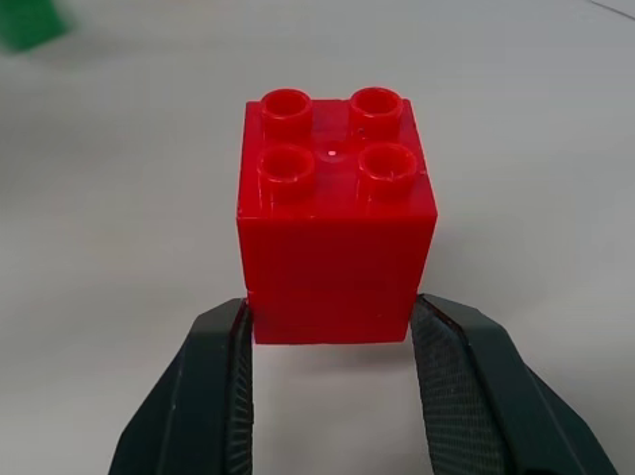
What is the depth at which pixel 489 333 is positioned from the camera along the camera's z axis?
0.254ft

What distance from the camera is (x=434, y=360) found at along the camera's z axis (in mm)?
89

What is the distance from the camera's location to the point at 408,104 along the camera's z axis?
9.7 centimetres

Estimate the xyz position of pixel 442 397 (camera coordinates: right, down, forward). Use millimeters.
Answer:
(19, 24, 83)

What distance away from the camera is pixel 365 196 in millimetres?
83

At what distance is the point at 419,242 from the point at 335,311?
0.020 meters

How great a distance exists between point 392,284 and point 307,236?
0.018 m

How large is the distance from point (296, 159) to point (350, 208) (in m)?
0.011

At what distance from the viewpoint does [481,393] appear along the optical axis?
67mm

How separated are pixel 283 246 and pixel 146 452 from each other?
0.121 feet

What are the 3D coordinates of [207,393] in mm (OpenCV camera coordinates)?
(-14, 19, 65)

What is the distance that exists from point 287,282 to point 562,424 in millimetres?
45

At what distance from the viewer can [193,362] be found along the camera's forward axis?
0.233 feet

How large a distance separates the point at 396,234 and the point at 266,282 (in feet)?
0.076

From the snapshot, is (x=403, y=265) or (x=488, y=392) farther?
(x=403, y=265)

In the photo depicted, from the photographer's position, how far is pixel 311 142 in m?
0.091

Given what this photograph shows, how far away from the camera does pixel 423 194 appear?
84mm

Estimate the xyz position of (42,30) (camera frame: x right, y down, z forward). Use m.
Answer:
(-0.121, -0.092, 0.231)

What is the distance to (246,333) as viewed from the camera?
8.6cm
